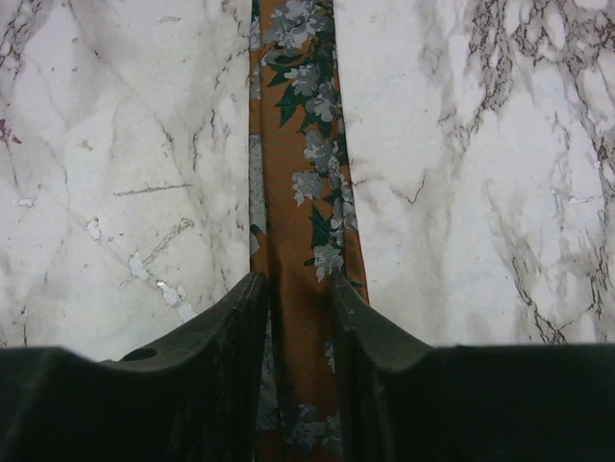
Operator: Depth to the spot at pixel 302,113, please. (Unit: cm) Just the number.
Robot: 15.7
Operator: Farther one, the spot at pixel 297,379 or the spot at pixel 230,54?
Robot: spot at pixel 230,54
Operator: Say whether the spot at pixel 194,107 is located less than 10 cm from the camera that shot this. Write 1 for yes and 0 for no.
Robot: 0
